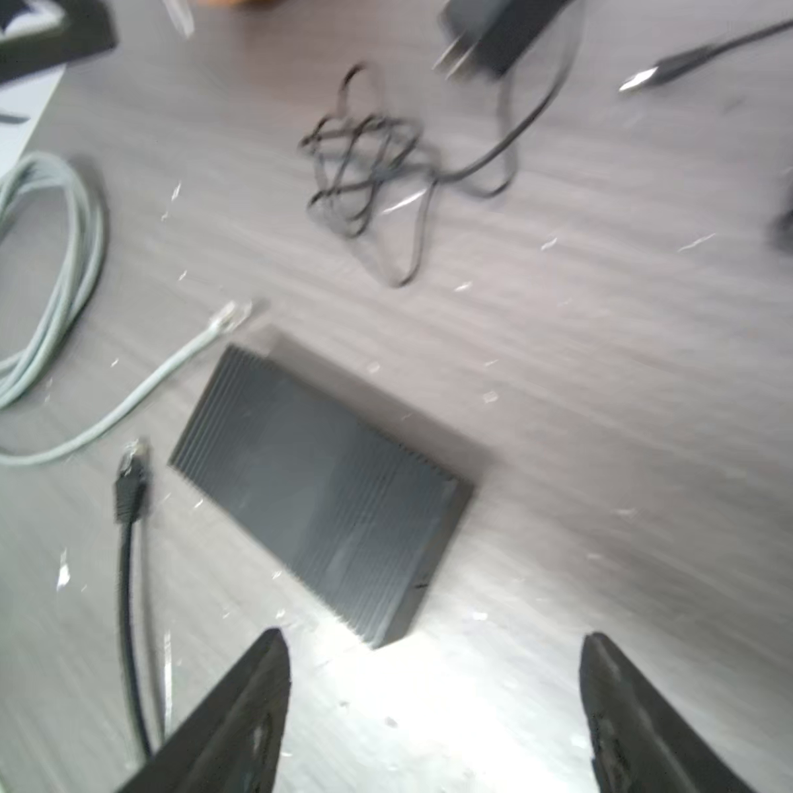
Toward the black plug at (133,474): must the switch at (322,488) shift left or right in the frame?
Left.

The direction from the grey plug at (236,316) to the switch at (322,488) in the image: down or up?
Down.

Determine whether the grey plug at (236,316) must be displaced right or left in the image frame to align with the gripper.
Right.

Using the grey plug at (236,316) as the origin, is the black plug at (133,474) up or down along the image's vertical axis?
Down.

